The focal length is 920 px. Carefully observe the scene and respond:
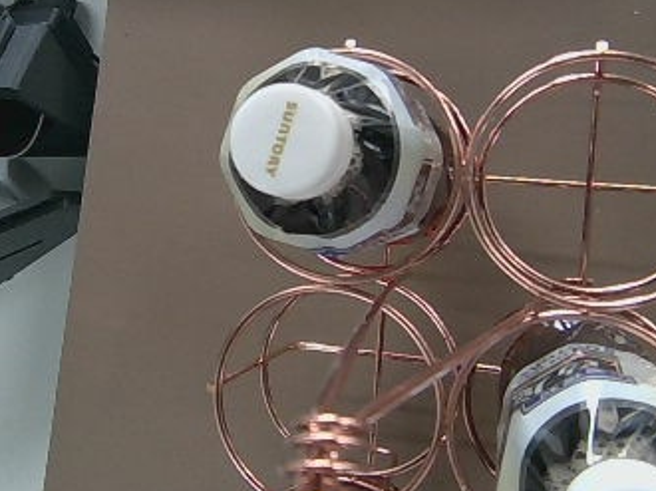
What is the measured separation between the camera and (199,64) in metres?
0.513

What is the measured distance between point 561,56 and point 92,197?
266 mm

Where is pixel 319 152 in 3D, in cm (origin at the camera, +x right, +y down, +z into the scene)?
(-0.3, -2.9, 29.1)

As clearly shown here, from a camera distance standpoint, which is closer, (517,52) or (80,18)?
(517,52)

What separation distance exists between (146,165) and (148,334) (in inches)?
3.79

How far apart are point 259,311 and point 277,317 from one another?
12mm

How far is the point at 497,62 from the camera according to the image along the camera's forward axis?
1.604 feet

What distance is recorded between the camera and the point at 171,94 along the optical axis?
0.516 meters

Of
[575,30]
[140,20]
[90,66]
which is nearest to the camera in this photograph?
[575,30]

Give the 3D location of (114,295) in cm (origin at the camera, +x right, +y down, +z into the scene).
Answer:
(-12.2, 2.9, 52.4)

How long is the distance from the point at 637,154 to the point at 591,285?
7.0 centimetres

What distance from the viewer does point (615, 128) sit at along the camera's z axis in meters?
0.481

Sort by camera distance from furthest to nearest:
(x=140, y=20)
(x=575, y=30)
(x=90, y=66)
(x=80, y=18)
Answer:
1. (x=80, y=18)
2. (x=90, y=66)
3. (x=140, y=20)
4. (x=575, y=30)

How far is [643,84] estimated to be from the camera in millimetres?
473

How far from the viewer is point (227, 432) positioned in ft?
1.695

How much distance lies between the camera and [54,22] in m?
0.539

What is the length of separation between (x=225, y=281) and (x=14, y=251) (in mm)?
143

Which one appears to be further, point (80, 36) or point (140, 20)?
point (80, 36)

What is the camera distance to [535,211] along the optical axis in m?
0.489

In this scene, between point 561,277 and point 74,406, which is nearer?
point 561,277

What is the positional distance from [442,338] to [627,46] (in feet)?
0.574

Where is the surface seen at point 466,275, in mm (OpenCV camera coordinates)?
(71, 15, 494)

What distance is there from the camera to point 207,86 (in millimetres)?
513
